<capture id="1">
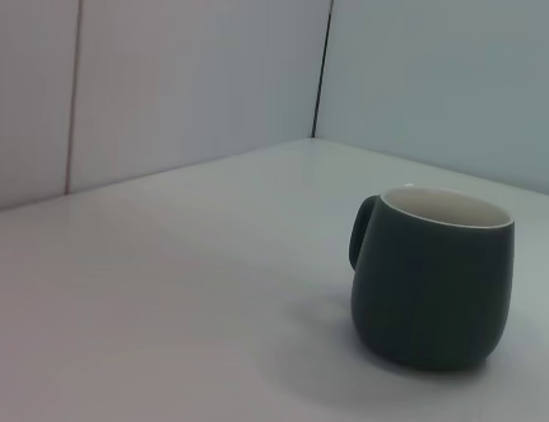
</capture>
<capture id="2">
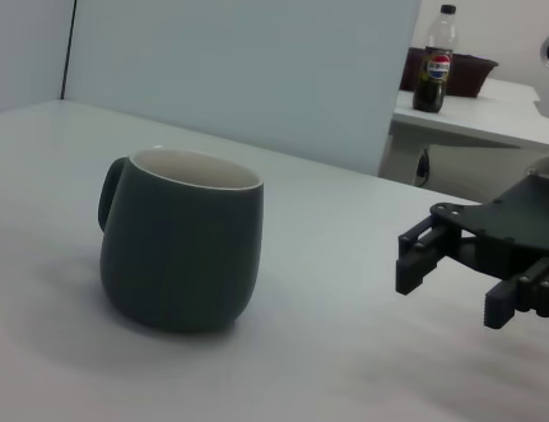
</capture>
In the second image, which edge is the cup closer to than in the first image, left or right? Left
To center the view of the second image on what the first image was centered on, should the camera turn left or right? Left
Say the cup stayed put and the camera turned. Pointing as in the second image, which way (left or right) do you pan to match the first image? Left
